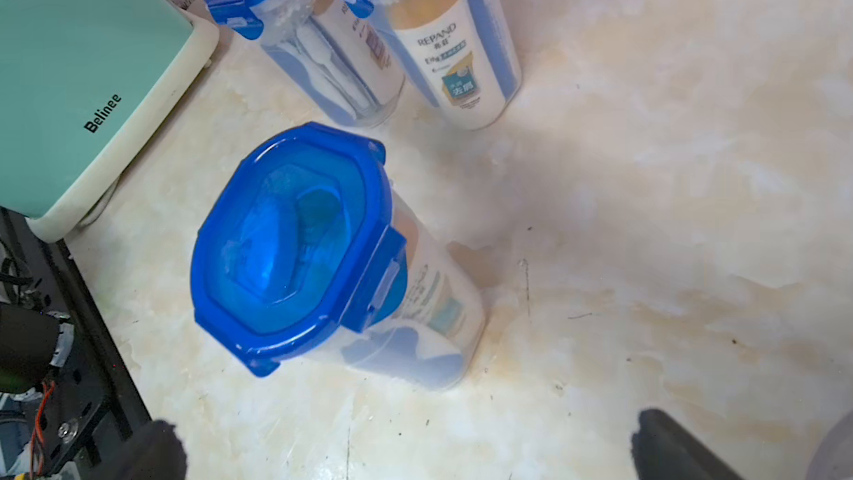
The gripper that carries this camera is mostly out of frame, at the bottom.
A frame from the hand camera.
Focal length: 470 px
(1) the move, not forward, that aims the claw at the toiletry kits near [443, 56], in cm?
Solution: 1.9 cm right, then 2.3 cm up
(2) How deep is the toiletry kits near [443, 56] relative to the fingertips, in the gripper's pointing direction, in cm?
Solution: approx. 21.3 cm
